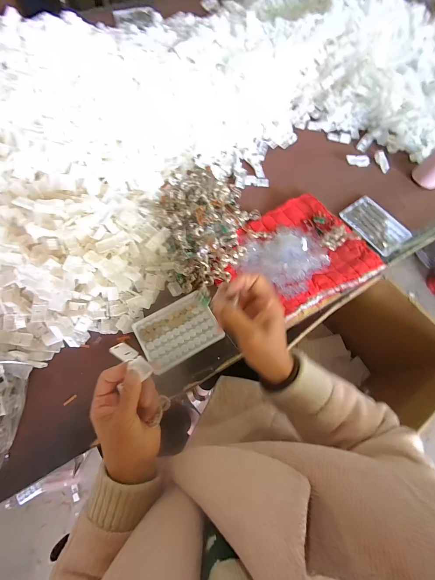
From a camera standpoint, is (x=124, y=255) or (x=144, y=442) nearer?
(x=144, y=442)

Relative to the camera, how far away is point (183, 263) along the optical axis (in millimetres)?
461

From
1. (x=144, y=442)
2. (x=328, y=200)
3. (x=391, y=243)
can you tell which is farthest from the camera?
(x=328, y=200)

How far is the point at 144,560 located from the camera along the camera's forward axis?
0.23 metres

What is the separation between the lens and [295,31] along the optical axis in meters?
0.65

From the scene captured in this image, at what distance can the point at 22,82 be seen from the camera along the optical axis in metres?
0.43

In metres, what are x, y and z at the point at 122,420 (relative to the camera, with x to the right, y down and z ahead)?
(-0.104, 0.143, 0.280)

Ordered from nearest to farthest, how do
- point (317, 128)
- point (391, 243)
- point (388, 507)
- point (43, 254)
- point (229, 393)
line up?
point (388, 507) → point (43, 254) → point (229, 393) → point (391, 243) → point (317, 128)

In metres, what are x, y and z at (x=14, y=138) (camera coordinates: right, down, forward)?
(-0.324, -0.242, 0.410)

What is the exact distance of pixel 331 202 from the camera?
1.956ft

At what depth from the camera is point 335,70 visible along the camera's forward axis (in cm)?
66.2

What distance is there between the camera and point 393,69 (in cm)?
67.3

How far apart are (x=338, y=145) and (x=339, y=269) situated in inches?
14.87

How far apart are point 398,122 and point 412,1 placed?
17.19 inches

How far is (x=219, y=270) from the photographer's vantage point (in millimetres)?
480

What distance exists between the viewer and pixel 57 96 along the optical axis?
45.2 cm

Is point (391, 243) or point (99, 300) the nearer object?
point (99, 300)

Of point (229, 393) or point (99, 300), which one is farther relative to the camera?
point (229, 393)

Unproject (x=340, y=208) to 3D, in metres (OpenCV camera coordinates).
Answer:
(0.278, -0.184, 0.580)

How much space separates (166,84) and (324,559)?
2.549 feet

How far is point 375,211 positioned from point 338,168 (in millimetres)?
155

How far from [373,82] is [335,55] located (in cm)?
12.3

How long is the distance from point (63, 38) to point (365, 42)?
0.73 m
